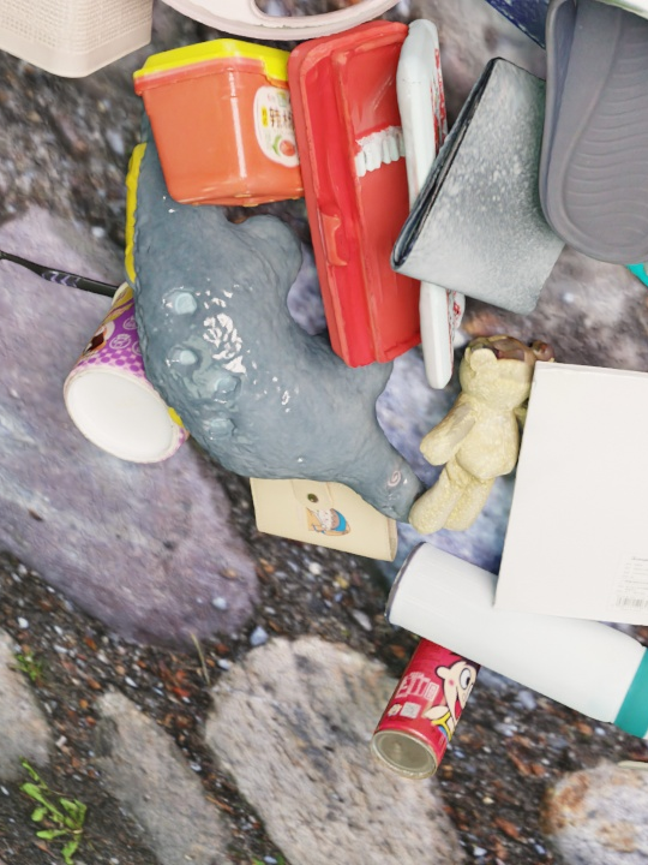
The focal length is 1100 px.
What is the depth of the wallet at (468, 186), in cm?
58.3
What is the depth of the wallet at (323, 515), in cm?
84.3
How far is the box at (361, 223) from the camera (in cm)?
62.0
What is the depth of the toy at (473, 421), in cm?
71.9
